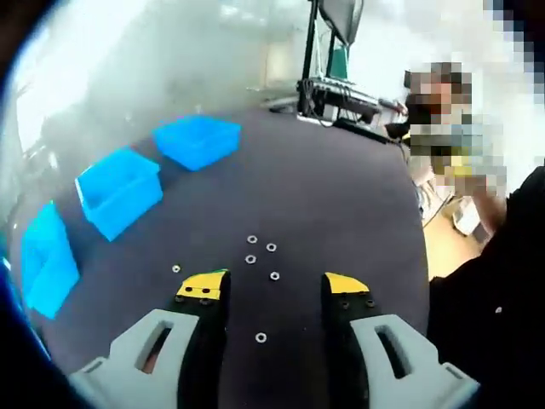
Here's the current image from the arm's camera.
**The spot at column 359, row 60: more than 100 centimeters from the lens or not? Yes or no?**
Yes.

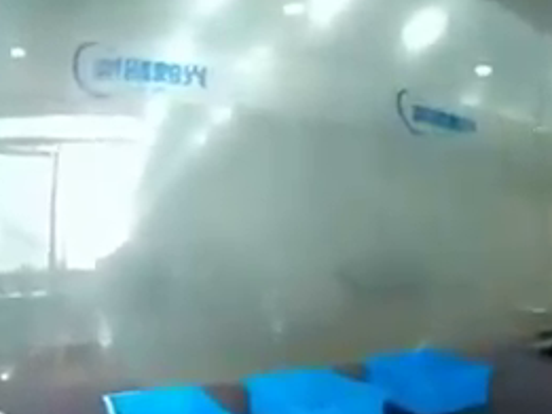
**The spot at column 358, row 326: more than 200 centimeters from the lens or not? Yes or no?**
No.

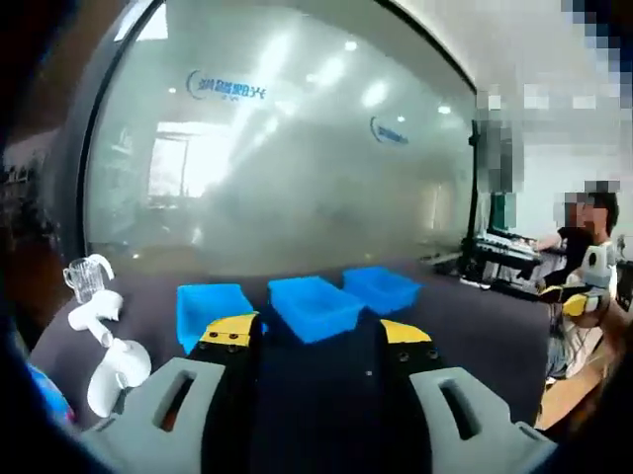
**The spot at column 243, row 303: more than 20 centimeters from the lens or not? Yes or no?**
Yes.

